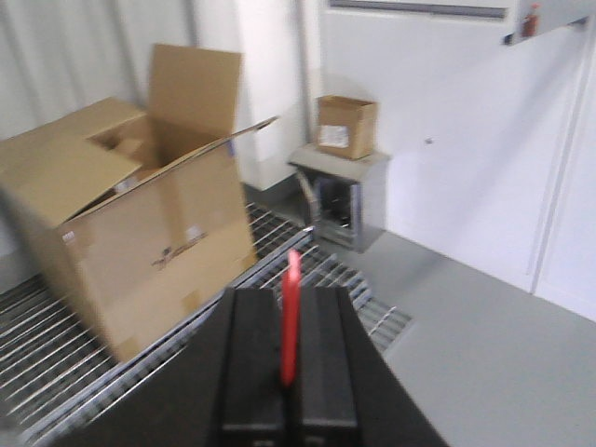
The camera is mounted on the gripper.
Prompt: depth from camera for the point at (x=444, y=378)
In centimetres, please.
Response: 129.8 centimetres.

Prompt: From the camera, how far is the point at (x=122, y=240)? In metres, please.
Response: About 1.068 metres from the camera.

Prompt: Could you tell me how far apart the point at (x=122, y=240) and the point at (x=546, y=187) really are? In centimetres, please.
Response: My estimate is 116.4 centimetres.

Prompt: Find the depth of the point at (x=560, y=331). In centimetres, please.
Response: Roughly 138.2 centimetres.

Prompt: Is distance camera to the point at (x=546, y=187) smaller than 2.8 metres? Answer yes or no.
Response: yes

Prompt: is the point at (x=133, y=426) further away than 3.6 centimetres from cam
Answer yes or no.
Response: yes

